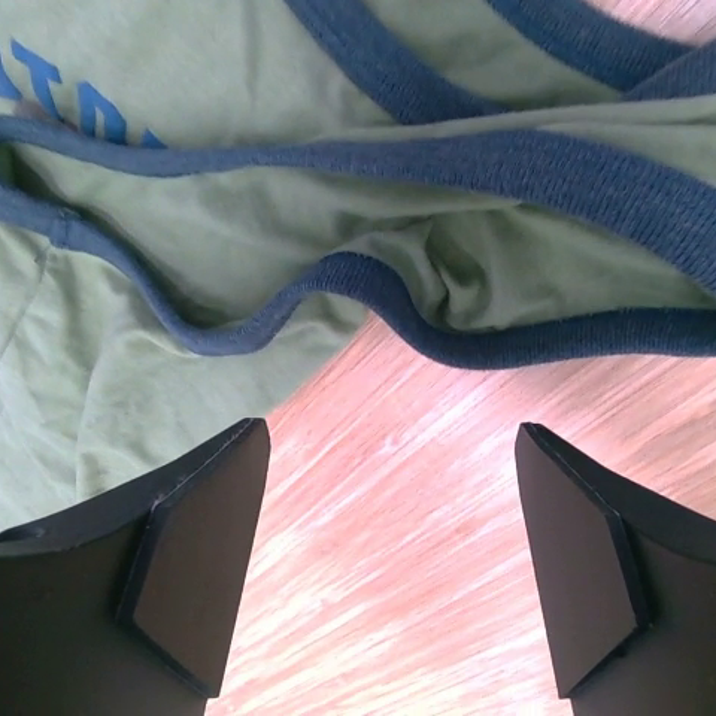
Quick check: fingertips to the navy-edged strap at pixel x=369, y=52, along the approach axis, how far in m?
0.088m
